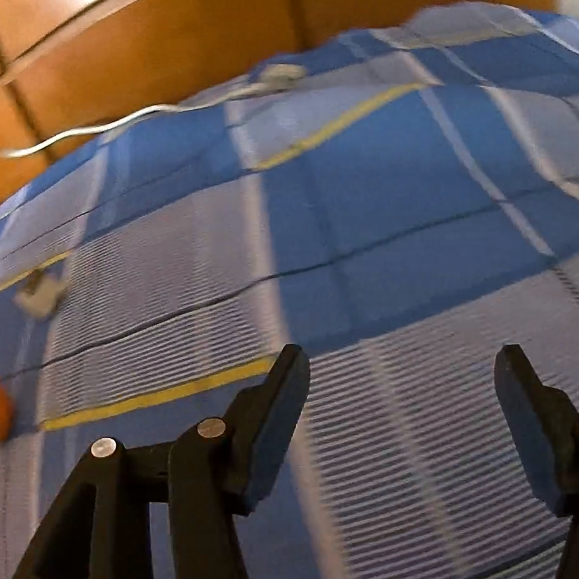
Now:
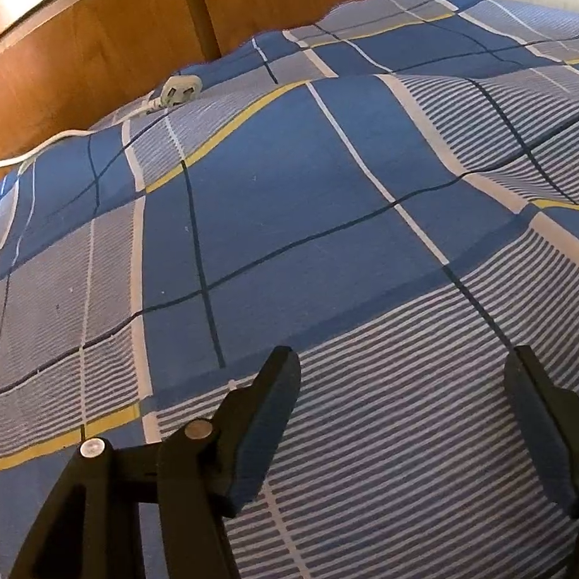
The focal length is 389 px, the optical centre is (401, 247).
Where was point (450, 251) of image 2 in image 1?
[553, 245]
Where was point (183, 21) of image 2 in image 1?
[277, 11]
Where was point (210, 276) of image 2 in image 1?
[339, 249]
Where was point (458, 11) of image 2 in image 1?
[540, 27]
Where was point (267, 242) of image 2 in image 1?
[391, 224]
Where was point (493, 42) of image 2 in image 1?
[573, 61]
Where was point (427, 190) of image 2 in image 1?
[530, 191]
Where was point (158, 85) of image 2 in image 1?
[251, 68]
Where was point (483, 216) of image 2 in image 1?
[576, 218]
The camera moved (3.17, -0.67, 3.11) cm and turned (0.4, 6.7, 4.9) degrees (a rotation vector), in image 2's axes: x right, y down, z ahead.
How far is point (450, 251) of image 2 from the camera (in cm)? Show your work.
In image 1: (553, 245)
Lens distortion: too large to triangulate
Depth ~ 15.6 cm
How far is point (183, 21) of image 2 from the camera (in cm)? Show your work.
In image 1: (277, 11)
Lens distortion: too large to triangulate
Depth ~ 32.9 cm
